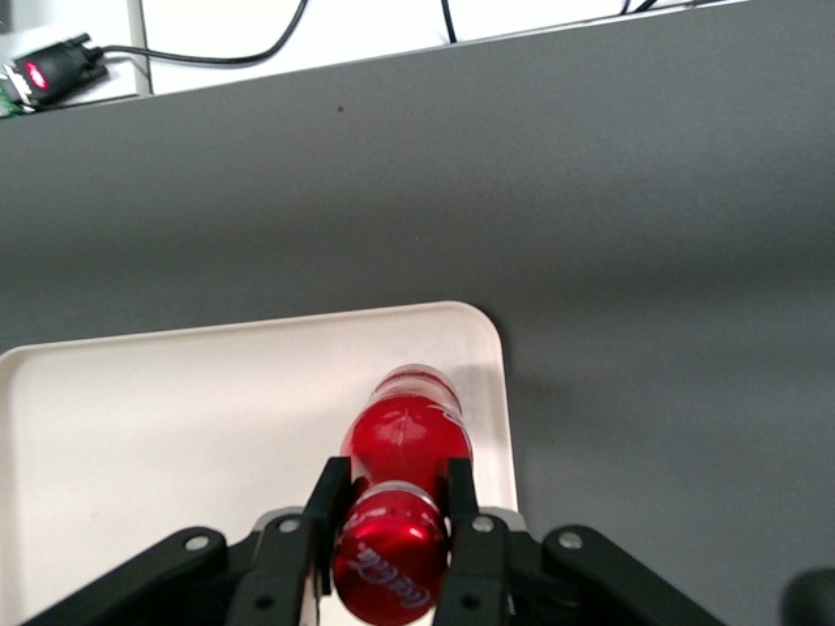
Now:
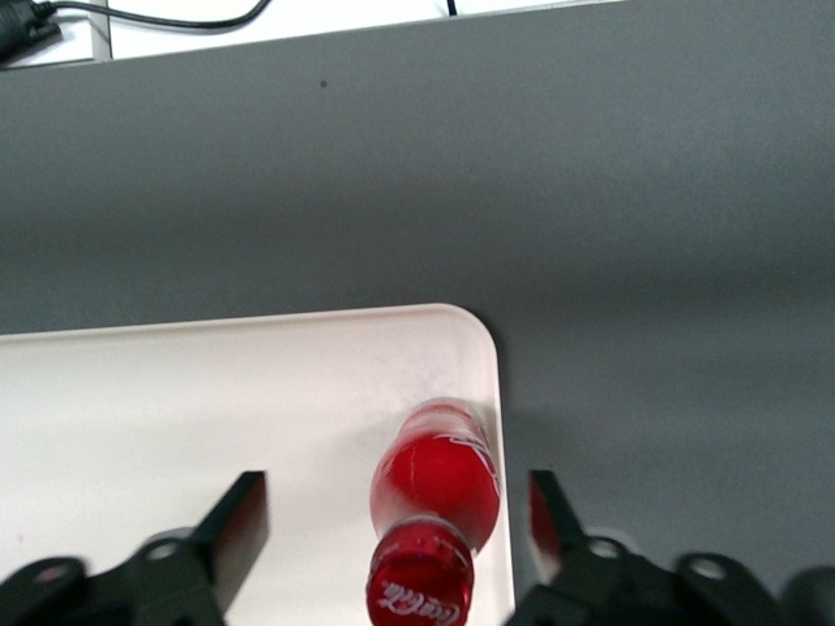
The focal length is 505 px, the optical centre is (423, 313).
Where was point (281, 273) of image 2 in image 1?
[308, 278]
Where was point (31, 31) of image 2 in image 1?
[84, 73]
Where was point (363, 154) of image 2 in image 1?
[377, 170]
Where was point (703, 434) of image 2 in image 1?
[687, 410]
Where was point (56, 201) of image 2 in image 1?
[110, 222]
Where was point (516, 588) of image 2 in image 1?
hidden
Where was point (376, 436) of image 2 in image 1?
hidden
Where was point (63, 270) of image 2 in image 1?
[118, 282]
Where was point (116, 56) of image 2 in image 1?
[156, 91]
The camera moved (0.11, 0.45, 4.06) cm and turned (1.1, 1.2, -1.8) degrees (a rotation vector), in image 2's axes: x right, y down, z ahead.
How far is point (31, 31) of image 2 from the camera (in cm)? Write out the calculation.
In image 1: (84, 73)
Lens distortion: small
With the camera's turn undone = (84, 73) rotated by (-1.1, -1.2, 1.8) degrees = (79, 71)
Disparity in x = 79 − 31 = 48 px
Pixels from centre = 79 − 423 = -344 px
Depth = (focal length × move right − pixels from centre × move ahead) / disparity = (505 × 0.11 − (-344) × 4.06) / 48 = (55.55 − (-1396.64)) / 48 = 1452.19 / 48 = 30.3 cm
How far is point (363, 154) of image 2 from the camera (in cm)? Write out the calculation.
In image 1: (377, 170)
Lens distortion: small
With the camera's turn undone = (377, 170) rotated by (-1.1, -1.2, 1.8) degrees = (371, 179)
Disparity in y = 179 − 154 = 25 px
Pixels from centre = 179 − 313 = -134 px
Depth = (focal length × move down − pixels from centre × move ahead) / disparity = (505 × 0.45 − (-134) × 4.06) / 25 = (227.25 − (-544.04)) / 25 = 771.29 / 25 = 30.9 cm
